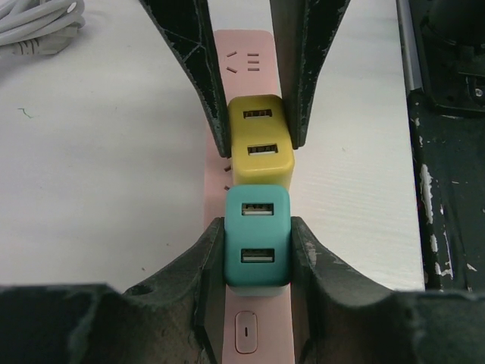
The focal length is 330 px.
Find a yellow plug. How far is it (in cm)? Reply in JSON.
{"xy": [262, 145], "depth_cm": 13.5}
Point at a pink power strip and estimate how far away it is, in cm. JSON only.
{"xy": [258, 321], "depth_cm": 15.8}
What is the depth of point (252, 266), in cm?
11.8
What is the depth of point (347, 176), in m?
0.24
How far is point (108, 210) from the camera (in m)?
0.22
